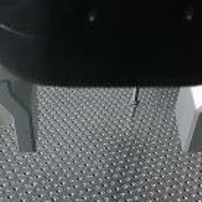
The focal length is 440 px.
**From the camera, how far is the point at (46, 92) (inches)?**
36.2 inches

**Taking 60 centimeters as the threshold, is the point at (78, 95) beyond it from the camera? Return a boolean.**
True

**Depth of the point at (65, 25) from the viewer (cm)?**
10.6 centimeters

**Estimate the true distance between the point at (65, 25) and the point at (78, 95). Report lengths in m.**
0.816 meters

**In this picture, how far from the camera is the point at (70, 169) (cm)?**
69.9 centimeters

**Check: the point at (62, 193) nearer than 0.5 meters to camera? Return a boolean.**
False

